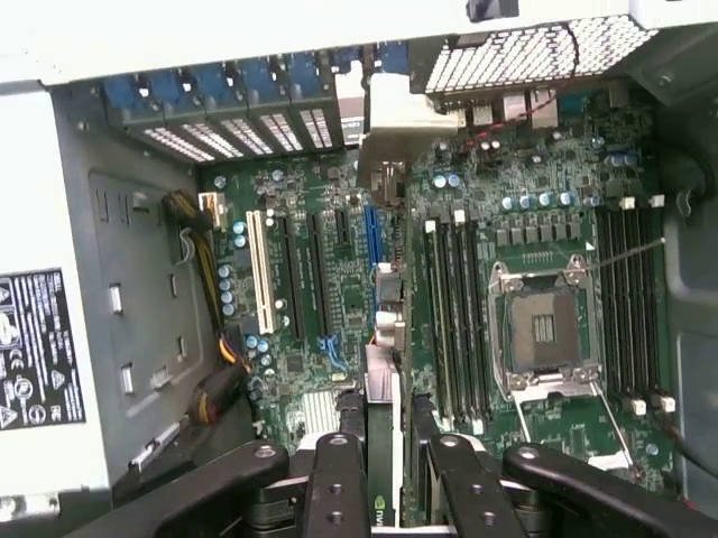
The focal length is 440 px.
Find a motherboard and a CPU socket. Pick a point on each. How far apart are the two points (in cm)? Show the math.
Motherboard: pixel (522, 243), depth ~ 31.5 cm
CPU socket: pixel (542, 313), depth ~ 31.7 cm
Gap in the image plane ~ 5.2 cm
Depth gap = 31.7 - 31.5 = 0.2 cm
Straight-line distance = sqrt(gap in the image plane**2 + depth gap**2) = sqrt(5.2**2 + 0.2**2) = 5.2 cm
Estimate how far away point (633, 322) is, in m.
0.316
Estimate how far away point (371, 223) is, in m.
0.309
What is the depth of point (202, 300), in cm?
30.6
